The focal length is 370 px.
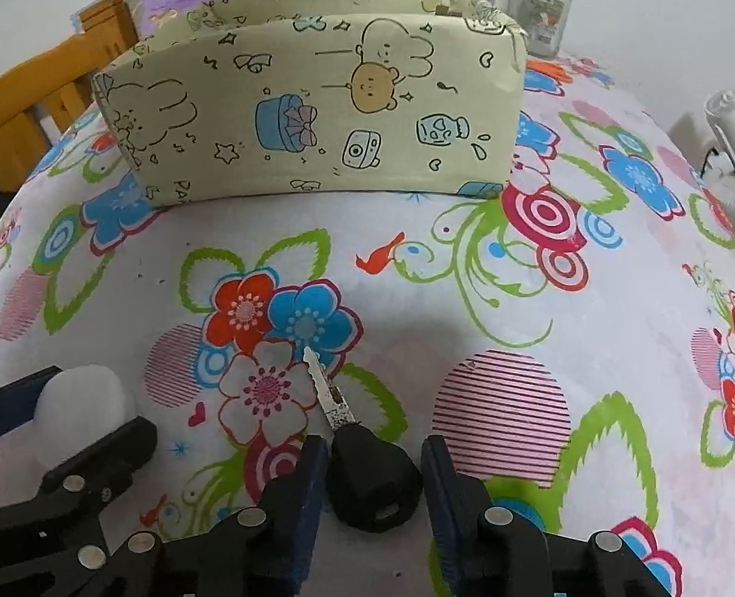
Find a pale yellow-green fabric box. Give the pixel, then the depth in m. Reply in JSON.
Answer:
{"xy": [311, 119], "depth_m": 0.149}

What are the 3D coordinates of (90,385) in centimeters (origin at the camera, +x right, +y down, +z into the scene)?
(-10.6, 2.8, 10.8)

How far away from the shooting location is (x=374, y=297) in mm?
155

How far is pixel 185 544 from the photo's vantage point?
0.06 metres

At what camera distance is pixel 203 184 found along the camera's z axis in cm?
17.9

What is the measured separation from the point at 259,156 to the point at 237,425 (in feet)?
0.41

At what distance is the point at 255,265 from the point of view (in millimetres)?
167

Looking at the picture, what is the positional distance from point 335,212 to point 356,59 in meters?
0.08

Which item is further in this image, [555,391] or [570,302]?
[570,302]

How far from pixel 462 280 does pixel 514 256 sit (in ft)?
0.11

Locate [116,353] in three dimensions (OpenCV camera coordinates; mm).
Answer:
(-119, 21, 143)

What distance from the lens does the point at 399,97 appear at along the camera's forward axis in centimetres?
14.1

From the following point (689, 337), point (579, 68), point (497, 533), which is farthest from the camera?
point (579, 68)

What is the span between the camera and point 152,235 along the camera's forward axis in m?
0.18

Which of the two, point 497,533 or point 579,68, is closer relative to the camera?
point 497,533

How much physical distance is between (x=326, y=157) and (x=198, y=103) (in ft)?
0.22

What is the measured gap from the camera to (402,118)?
149mm

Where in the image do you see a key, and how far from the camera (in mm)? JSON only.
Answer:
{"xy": [361, 453], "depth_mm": 110}

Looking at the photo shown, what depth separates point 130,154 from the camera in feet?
0.51
